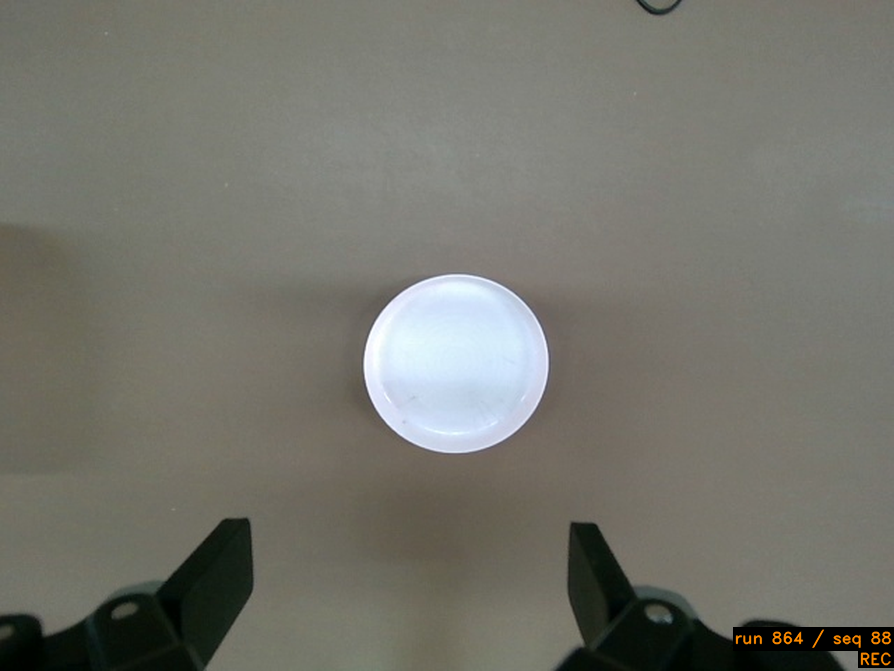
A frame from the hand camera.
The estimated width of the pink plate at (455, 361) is 18.5 centimetres.
